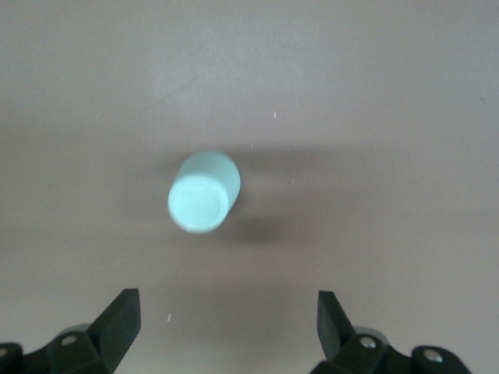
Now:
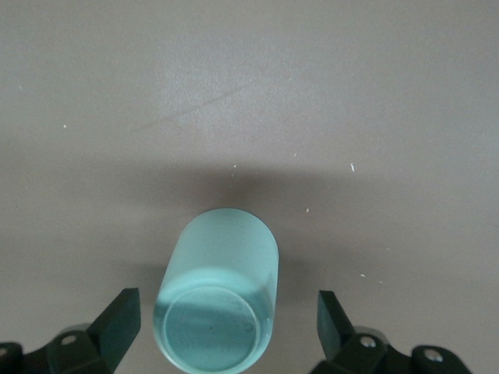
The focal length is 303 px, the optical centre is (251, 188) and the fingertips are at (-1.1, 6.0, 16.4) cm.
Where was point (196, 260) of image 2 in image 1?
[189, 169]
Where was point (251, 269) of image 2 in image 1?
[223, 178]
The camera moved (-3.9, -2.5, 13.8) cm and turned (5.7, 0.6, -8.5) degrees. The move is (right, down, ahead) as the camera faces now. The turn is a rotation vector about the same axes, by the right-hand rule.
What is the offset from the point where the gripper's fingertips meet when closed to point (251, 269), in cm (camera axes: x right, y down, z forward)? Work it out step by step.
Match in image 1: (223, 178)
Lens distortion: small
Corrected for the turn = (223, 178) rotated by (-5.7, -0.6, 8.5) degrees = (219, 204)
Shift in y = 204 − 269 = -65 px
Pixels from centre = 204 − 188 = 16 px
Depth = (focal length × move down − pixels from centre × move ahead) ÷ shift = (303 × (-2.5) − 16 × 13.8) ÷ (-65) = (-757.5 − 220.8) ÷ (-65) = -978.3 ÷ (-65) = 15.1 cm
Right of the camera = (x − centre x) × depth ÷ focal length = (251 − 251) × 15.1 ÷ 303 = 0.0 cm
Down from the camera = (y − centre y) × depth ÷ focal length = (269 − 188) × 15.1 ÷ 303 = 4.0 cm
Offset = (right, down, depth) − fingertips = (0.0, 4.0, 15.1) − (-1.1, 6.0, 16.4) = (1.1, -2.0, -1.3) cm
Between the fingers? no
